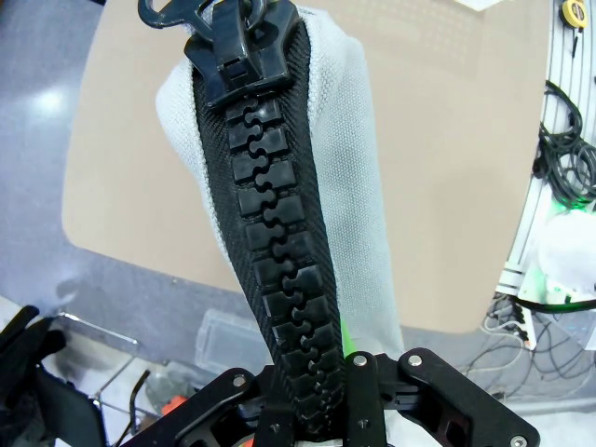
[request] From this vantage point, how far off is the pouch seen at (364, 214)? Use inches. Roughly is fine.
[reply] 5 in
[request] Determine the distance from the spot at (514, 101) to the pouch seen at (364, 214). Use inches. Roughly is fine.
[reply] 15 in
[request] please estimate depth for the spot at (548, 368)
Use inches. Roughly is fine.
[reply] 55 in
[request] Of the two, the spot at (38, 374) and the spot at (52, 174), which is closest to the camera?
[reply] the spot at (38, 374)
[request] I'd like the distance from the camera to the spot at (522, 157). Use inches. Roughly is fine.
[reply] 15 in
[request] What's the distance to the spot at (514, 101) from the camera position? Use inches. Roughly is fine.
[reply] 14 in
[request] Tell me the distance from the viewpoint to the spot at (209, 301). Use inches. Roughly is fine.
[reply] 55 in
